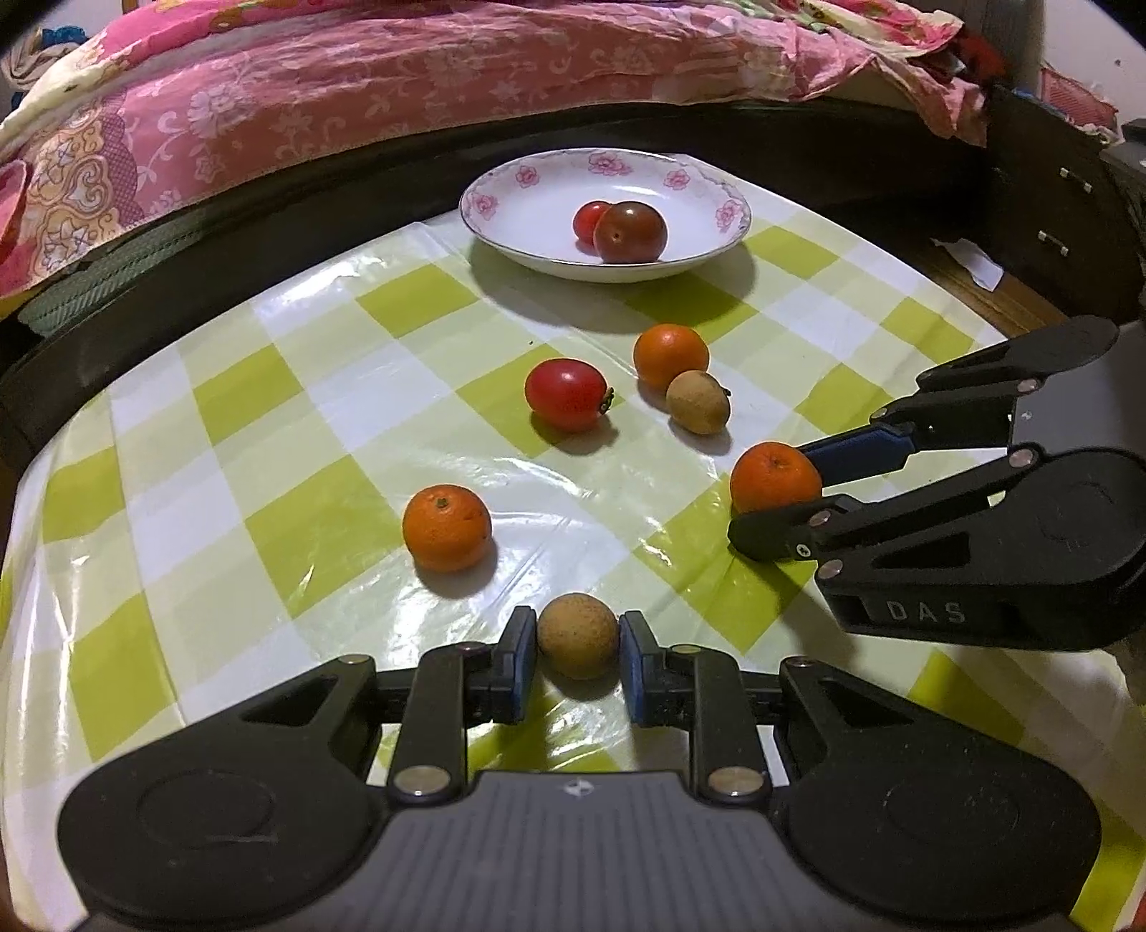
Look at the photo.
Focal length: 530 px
Would the red tomato @ x=569, y=395 need a longer hook than the round tan longan to pull it in to the camera?
Answer: yes
In a depth map coloured red for near and blue for far, would the round tan longan be redder than the red tomato @ x=569, y=395?
Answer: yes
